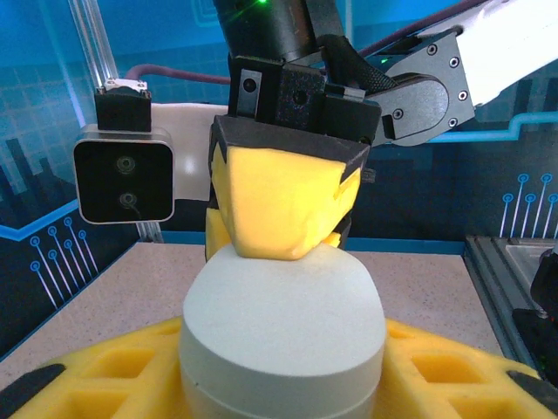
**Question:** I want the one farther from the camera, the pale pebble-shaped plastic case @ (283, 340) or the surface at (386, 131).
**Answer:** surface at (386, 131)

**Question:** How far is the surface at (354, 231) from me, looking through this camera, in m? Roughly is fine. Digits only.
**Answer:** 0.73

**Question:** State how much farther from the camera the surface at (382, 155) is than the surface at (241, 167). I need it in m. Roughly is fine. Digits only.
**Answer:** 0.56

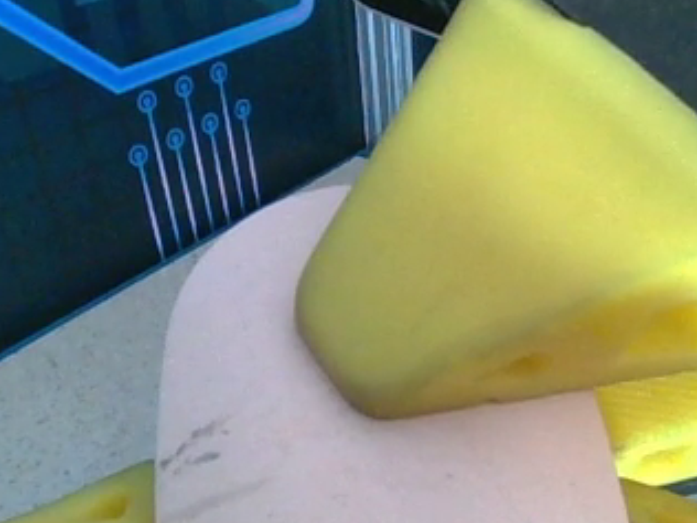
**Question:** I want the one farther from the camera, the surface at (506, 182) or the surface at (168, 276).
**Answer:** surface at (168, 276)

**Question:** How far is the surface at (614, 45) from me, looking through this camera, in m? Roughly is fine. Digits only.
**Answer:** 0.07

**Question:** State how much farther from the camera the surface at (3, 422) is than the surface at (660, 43). I need it in m. Roughly is fine. Digits only.
**Answer:** 0.48

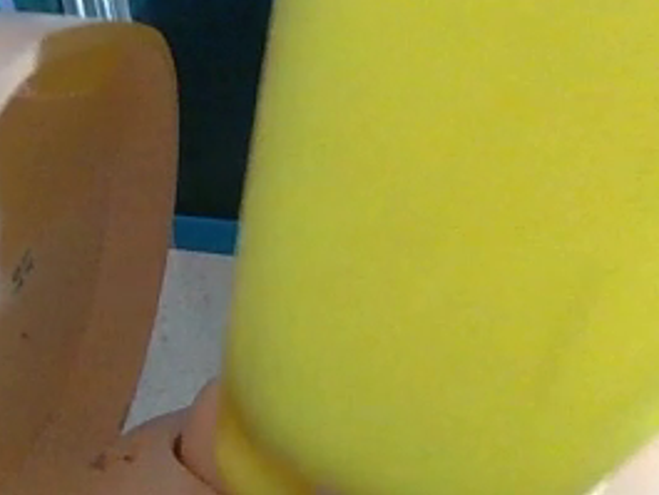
**Question:** I want the one farther from the camera, the surface at (511, 451) or the surface at (90, 3).
**Answer:** surface at (90, 3)

**Question:** How far is the surface at (525, 85) from me, looking through this camera, in m? Roughly is fine. Digits only.
**Answer:** 0.03

**Question:** State how much farther from the camera the surface at (192, 292) is than the surface at (289, 75). I need it in m. Roughly is fine. Digits only.
**Answer:** 0.68

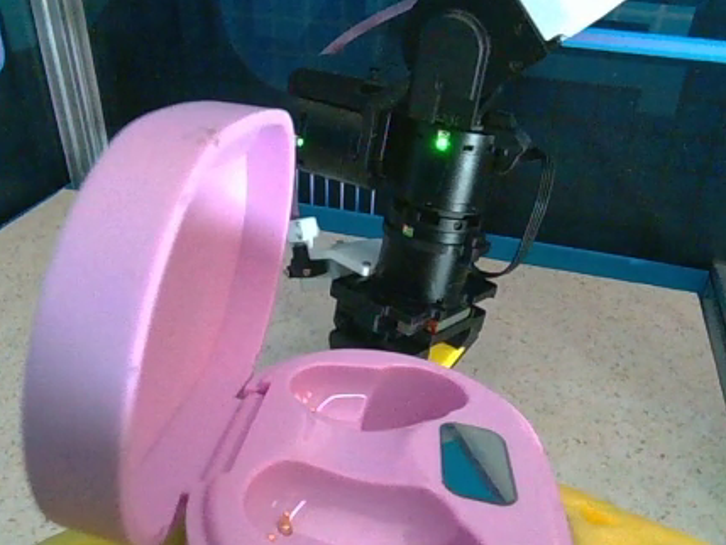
**Question:** I want the one farther from the camera, the surface at (479, 357) or the pink charging case @ (388, 539).
**Answer:** surface at (479, 357)

**Question:** How far is the surface at (496, 73) from me, looking through this camera, in m? Roughly is fine. Digits only.
**Answer:** 0.32

